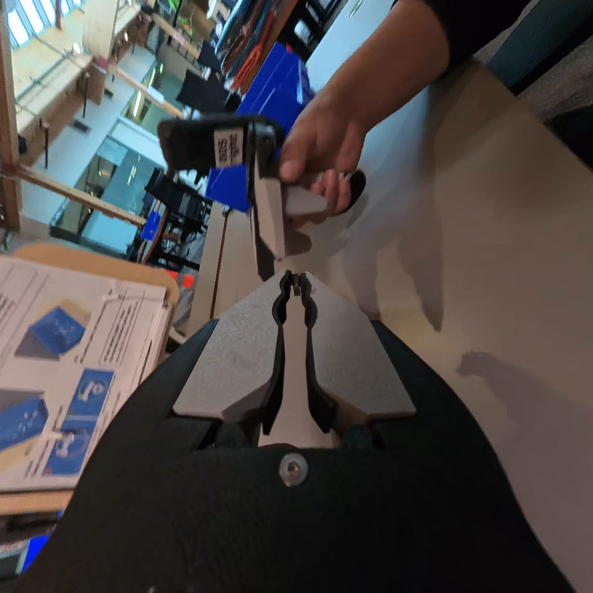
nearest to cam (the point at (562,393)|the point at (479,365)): The point at (562,393).
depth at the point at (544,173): 177mm.
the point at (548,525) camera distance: 128mm.
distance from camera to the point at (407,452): 56mm.
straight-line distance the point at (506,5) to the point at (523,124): 122mm.
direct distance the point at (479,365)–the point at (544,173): 144mm.
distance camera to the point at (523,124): 197mm.
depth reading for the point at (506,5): 219mm.
